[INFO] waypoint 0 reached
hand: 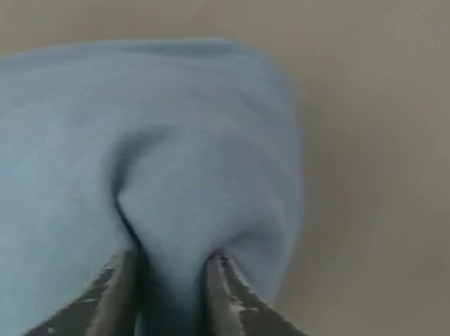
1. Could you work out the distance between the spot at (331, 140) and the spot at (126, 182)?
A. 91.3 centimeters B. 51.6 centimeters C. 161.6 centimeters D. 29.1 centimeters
D.
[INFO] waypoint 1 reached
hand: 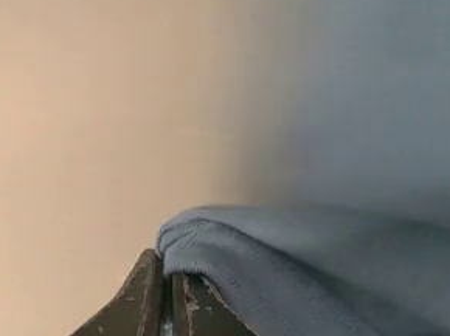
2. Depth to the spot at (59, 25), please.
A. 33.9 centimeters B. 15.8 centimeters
B.
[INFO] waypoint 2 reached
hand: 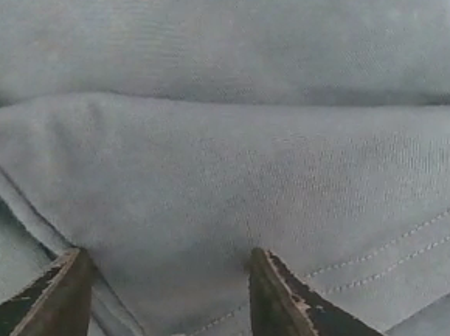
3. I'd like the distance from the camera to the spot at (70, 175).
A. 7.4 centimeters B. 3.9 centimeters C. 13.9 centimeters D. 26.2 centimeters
C.
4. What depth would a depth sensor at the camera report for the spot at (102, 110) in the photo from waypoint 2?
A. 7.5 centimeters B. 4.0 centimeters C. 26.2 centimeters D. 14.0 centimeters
D.
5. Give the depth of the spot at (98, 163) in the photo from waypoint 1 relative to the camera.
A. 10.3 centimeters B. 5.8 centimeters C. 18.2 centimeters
C.
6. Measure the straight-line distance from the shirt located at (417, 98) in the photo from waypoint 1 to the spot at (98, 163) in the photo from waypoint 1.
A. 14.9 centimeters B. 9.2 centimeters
B.
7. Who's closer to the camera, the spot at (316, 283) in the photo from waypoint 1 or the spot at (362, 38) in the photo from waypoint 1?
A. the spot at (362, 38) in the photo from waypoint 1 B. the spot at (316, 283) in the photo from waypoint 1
A.
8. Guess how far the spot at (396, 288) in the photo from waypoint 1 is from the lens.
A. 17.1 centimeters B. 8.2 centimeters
A.
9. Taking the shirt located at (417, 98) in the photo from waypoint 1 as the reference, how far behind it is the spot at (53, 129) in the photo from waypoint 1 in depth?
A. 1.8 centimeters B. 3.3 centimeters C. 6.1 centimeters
B.
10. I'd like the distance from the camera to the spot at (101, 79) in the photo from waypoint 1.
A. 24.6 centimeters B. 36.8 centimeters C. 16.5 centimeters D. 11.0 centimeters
C.
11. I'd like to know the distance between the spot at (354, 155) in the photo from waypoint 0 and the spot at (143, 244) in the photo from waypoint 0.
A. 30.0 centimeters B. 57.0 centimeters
A.
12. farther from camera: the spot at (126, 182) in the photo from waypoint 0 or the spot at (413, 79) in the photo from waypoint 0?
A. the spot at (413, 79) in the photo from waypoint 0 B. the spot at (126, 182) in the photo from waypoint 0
A.
